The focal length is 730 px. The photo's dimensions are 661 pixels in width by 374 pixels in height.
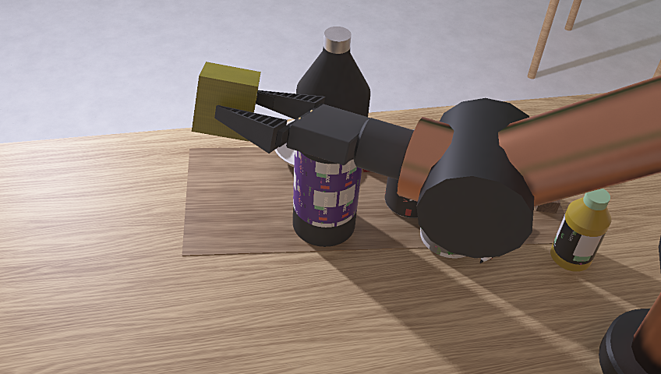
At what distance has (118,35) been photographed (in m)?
2.57

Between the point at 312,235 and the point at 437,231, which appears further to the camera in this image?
the point at 312,235

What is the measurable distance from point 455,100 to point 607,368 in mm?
1640

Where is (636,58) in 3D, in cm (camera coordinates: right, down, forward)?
(111.8, -47.1, 265.5)

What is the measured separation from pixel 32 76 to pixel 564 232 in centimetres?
196.4

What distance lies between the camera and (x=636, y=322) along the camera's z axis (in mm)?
889

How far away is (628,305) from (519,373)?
19.6 centimetres

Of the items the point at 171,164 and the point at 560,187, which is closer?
the point at 560,187

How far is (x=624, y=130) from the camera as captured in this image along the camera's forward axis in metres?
0.60

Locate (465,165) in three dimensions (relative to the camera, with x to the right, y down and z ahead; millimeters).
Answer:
(119, -19, 637)

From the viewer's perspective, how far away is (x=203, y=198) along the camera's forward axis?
1.04 m

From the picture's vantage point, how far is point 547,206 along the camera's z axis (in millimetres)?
1051

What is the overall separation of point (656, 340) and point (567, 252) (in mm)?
185

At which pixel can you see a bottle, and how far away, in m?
(581,231), 0.932 m

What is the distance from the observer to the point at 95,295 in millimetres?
915

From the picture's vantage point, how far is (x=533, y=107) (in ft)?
4.06

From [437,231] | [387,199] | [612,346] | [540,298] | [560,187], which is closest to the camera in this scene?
[560,187]

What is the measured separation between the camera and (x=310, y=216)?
0.95 meters
